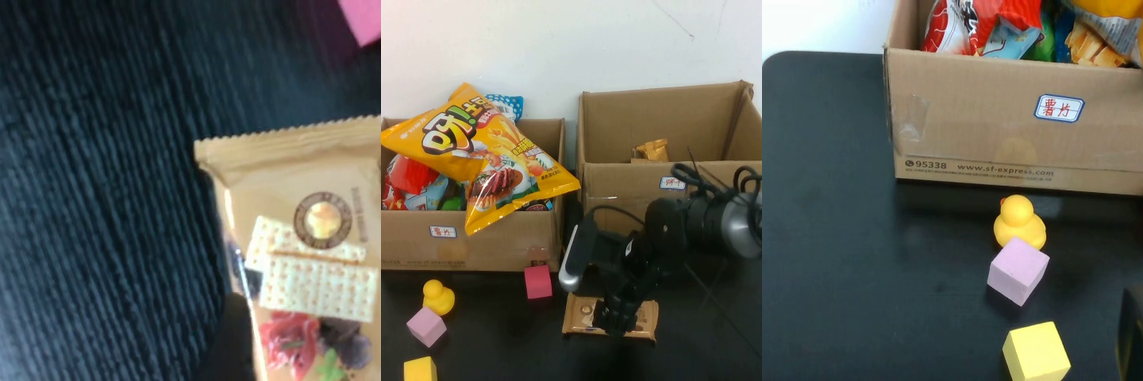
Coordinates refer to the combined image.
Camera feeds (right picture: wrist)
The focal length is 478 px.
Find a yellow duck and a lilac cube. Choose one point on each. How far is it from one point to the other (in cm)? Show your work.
Yellow duck: at (1020, 222), depth ≈ 43.7 cm
Lilac cube: at (1018, 271), depth ≈ 39.8 cm
Difference in the image plane ≈ 3.9 cm
Depth difference = 43.7 - 39.8 = 3.9 cm
Total distance = √(difference in the image plane² + depth difference²) = √(3.9² + 3.9²) = 5.5 cm
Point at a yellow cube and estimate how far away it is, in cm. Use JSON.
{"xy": [1036, 353], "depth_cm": 35.2}
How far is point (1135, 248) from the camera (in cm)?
46.6
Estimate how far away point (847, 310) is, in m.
0.40
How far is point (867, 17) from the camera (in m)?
0.61
